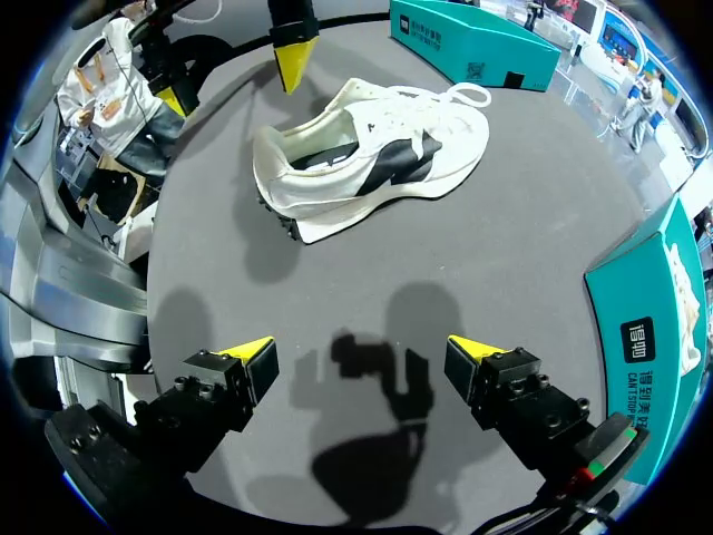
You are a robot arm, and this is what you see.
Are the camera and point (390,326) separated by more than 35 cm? no
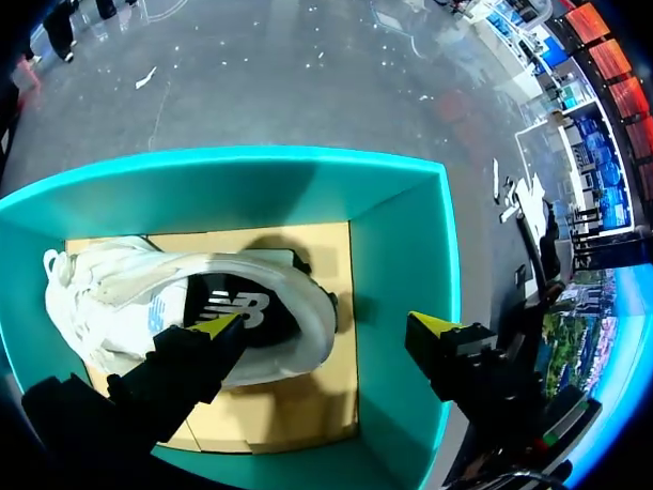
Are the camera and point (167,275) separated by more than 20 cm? no
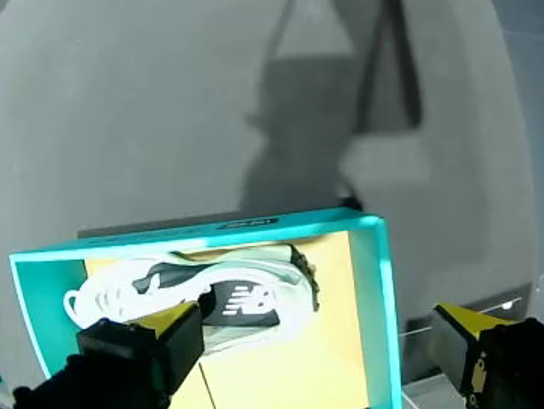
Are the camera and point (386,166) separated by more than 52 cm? no
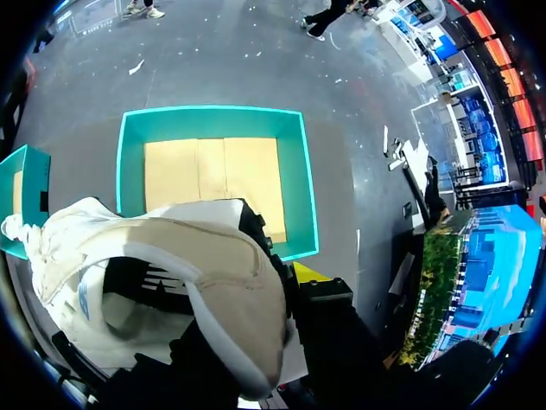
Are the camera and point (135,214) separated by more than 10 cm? yes
